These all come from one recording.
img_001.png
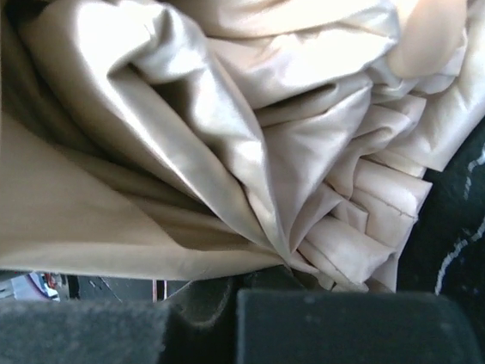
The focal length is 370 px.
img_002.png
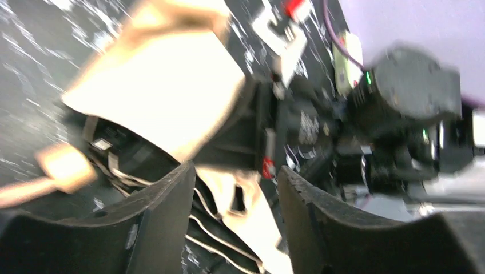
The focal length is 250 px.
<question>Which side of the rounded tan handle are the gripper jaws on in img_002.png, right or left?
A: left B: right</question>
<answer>B</answer>
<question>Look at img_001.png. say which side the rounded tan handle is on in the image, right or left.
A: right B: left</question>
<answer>A</answer>
